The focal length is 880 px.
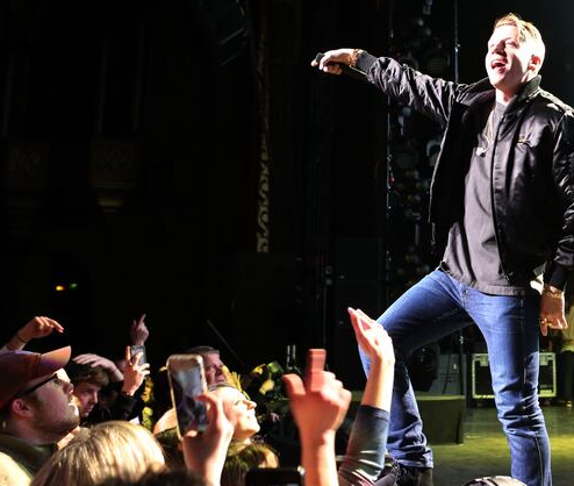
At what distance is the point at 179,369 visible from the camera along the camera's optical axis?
71.0 inches

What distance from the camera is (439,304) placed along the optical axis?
336 cm

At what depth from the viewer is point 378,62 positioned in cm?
350

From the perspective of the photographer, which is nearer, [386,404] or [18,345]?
[386,404]

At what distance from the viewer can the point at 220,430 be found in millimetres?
1662

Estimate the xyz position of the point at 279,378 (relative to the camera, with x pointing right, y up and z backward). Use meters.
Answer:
(-0.06, -1.05, -6.85)

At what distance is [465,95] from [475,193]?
0.38 m

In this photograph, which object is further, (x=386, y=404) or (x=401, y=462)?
(x=401, y=462)

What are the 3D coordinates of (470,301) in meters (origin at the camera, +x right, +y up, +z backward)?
(0.68, -0.22, -3.26)

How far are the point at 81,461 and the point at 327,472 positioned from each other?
21.0 inches

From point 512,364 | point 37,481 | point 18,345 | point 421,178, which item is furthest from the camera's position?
point 421,178

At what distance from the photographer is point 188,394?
1.76 meters

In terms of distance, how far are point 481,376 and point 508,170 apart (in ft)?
30.6

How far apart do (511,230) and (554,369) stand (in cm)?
995

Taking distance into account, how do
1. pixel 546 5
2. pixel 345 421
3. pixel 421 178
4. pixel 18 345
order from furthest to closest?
pixel 546 5 → pixel 421 178 → pixel 345 421 → pixel 18 345

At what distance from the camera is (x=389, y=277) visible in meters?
8.38

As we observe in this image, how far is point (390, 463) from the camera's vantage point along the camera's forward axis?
11.1 ft

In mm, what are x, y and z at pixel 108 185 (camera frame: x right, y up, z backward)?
(-3365, 1085, -16792)

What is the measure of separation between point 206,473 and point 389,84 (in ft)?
7.06

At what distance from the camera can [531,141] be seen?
3117 mm

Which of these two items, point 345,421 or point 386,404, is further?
point 345,421

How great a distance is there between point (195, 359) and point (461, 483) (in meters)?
4.18

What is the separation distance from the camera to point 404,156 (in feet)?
27.1
